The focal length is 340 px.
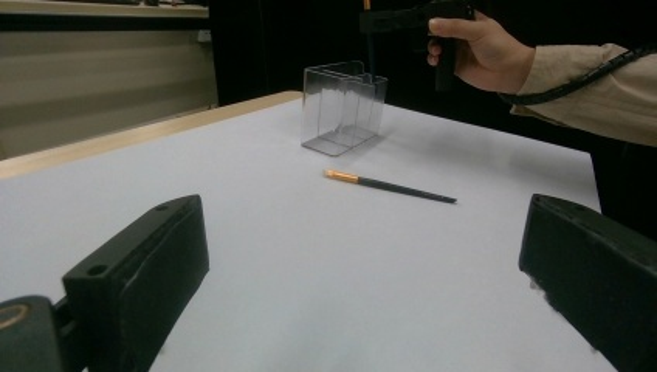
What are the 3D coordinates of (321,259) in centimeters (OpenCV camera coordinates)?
(-0.6, 5.7, 26.2)

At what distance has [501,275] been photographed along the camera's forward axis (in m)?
0.27

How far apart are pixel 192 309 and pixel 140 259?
166mm

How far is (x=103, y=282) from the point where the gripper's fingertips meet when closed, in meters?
0.07

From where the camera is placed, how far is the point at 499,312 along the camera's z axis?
0.762ft

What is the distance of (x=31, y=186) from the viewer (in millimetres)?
308

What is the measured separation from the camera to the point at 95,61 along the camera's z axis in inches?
52.10

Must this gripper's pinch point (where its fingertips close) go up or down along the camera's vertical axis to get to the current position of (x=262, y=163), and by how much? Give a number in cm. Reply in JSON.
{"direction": "up", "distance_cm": 3.5}

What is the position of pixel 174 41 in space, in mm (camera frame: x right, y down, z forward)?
(-736, -692, 1590)

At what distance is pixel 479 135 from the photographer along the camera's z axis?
558 mm

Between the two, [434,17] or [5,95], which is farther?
[5,95]

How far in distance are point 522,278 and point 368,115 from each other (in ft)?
0.92

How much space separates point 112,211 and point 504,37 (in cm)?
44.6

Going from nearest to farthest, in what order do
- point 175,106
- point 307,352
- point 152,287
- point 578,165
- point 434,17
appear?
point 152,287 → point 307,352 → point 434,17 → point 578,165 → point 175,106

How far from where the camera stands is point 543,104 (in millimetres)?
404

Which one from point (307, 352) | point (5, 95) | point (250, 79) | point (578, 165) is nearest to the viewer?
point (307, 352)

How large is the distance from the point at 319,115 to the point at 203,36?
1.59m

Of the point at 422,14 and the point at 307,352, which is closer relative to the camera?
the point at 307,352

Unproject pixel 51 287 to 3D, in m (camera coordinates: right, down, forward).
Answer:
(-0.176, 0.064, 0.212)

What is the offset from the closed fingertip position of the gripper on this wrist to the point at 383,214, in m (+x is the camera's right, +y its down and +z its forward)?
(0.043, 0.020, 0.213)

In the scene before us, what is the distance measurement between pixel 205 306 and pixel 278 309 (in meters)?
0.05

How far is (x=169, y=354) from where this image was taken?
18.2cm

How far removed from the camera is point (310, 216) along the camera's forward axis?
0.31 metres

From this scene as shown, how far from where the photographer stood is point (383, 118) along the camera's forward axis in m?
0.59

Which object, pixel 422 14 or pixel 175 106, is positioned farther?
pixel 175 106

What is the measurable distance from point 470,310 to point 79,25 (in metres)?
1.18

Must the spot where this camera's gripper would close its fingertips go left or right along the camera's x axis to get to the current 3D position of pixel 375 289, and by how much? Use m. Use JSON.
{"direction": "right", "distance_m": 0.024}
